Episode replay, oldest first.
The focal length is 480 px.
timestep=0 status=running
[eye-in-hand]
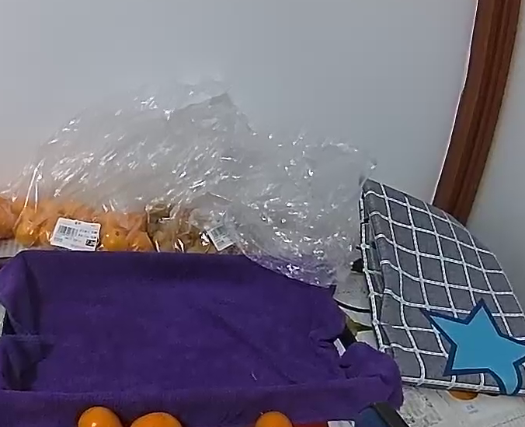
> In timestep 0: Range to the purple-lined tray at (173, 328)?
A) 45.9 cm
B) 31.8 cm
A
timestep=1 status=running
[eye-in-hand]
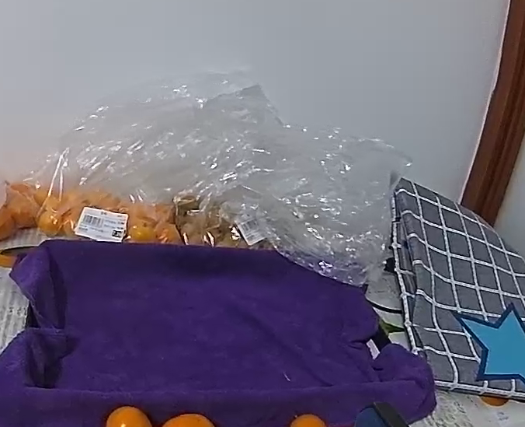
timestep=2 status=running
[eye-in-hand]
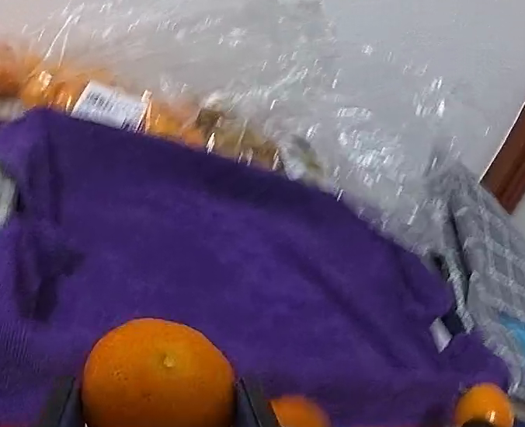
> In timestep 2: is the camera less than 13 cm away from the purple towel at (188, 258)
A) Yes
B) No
B
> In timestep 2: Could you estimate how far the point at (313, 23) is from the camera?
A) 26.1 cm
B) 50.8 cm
B
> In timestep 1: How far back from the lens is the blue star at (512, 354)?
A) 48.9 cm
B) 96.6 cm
A
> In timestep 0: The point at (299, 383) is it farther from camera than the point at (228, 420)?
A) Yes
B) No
A
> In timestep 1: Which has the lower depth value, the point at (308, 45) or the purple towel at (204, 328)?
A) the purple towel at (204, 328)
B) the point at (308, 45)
A
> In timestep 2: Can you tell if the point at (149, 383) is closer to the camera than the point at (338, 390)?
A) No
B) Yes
B
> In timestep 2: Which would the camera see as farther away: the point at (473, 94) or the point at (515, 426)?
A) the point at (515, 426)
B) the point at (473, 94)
B
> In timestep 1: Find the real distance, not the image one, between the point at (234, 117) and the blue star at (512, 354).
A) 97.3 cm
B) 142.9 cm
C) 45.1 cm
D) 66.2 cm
C
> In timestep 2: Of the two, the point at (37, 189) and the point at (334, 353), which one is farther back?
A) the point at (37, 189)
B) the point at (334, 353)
B
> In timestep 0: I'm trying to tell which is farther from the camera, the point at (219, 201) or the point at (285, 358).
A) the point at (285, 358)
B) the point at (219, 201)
B
